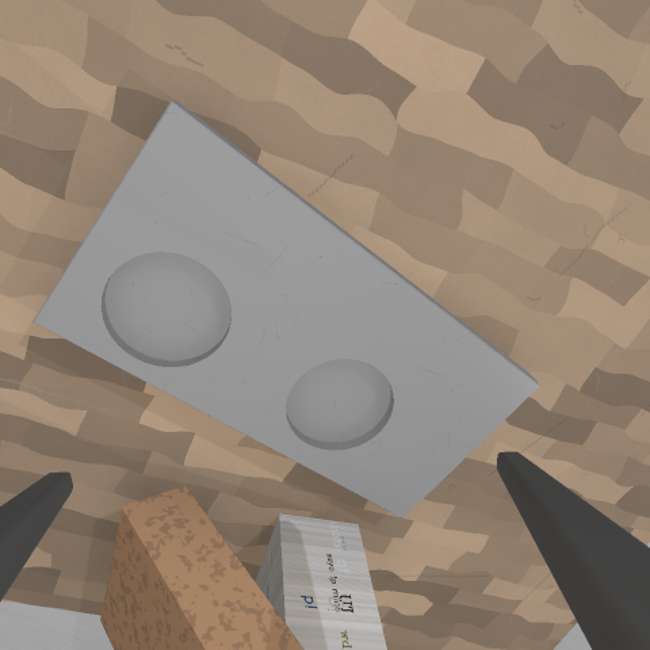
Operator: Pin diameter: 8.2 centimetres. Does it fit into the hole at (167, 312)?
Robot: No
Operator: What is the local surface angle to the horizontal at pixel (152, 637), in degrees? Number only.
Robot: 55
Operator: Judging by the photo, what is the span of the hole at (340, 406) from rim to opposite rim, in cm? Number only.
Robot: 3.8
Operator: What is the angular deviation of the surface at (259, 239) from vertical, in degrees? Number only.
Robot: 90
